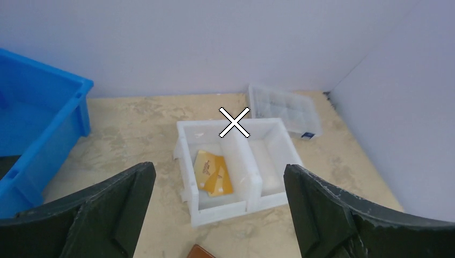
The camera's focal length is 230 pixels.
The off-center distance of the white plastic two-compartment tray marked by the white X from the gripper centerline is 1.6 cm to the right.
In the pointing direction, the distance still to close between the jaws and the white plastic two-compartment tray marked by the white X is 25.0 cm.
